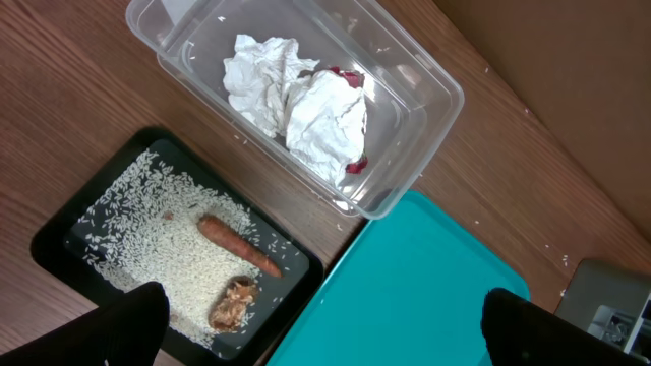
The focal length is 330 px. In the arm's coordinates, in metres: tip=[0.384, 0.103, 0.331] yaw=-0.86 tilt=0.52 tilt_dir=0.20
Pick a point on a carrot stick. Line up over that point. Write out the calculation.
Carrot stick: pixel (216, 230)
Where the gripper would land: (253, 208)
Offset right in the image ≈ -0.044 m
Offset up in the image ≈ -0.023 m
Image right, in the arm's axes = (cos(yaw), sin(yaw)) = (cos(-0.86), sin(-0.86)) = (0.652, -0.758)
Image up, in the arm's axes = (-sin(yaw), cos(yaw)) = (0.758, 0.652)
Move = offset right × image right + offset up × image up = -0.044 × (0.652, -0.758) + (-0.023) × (0.758, 0.652) = (-0.046, 0.018) m
Target = tip + move = (0.384, 0.103) + (-0.046, 0.018) = (0.338, 0.121) m
Distance to move = √((-0.046)² + 0.018²) = 0.049 m
Lined up to begin with (within 0.02 m)? 0.049 ≥ 0.02, so no
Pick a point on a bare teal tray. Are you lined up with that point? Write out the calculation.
Bare teal tray: pixel (392, 314)
Where the gripper would land: (253, 208)
Offset right in the image ≈ 0.194 m
Offset up in the image ≈ -0.152 m
Image right, in the arm's axes = (cos(yaw), sin(yaw)) = (cos(-0.86), sin(-0.86)) = (0.652, -0.758)
Image up, in the arm's axes = (-sin(yaw), cos(yaw)) = (0.758, 0.652)
Move = offset right × image right + offset up × image up = 0.194 × (0.652, -0.758) + (-0.152) × (0.758, 0.652) = (0.011, -0.246) m
Target = tip + move = (0.384, 0.103) + (0.011, -0.246) = (0.395, -0.143) m
Distance to move = √(0.011² + (-0.246)²) = 0.246 m
Lined up (within 0.02 m)? 0.246 ≥ 0.02, so no
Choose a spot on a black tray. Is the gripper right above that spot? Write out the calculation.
Black tray: pixel (59, 244)
Where the gripper would land: (253, 208)
Offset right in the image ≈ -0.212 m
Offset up in the image ≈ -0.039 m
Image right, in the arm's axes = (cos(yaw), sin(yaw)) = (cos(-0.86), sin(-0.86)) = (0.652, -0.758)
Image up, in the arm's axes = (-sin(yaw), cos(yaw)) = (0.758, 0.652)
Move = offset right × image right + offset up × image up = -0.212 × (0.652, -0.758) + (-0.039) × (0.758, 0.652) = (-0.168, 0.135) m
Target = tip + move = (0.384, 0.103) + (-0.168, 0.135) = (0.216, 0.238) m
Distance to move = √((-0.168)² + 0.135²) = 0.216 m
Lined up (within 0.02 m)? 0.216 ≥ 0.02, so no
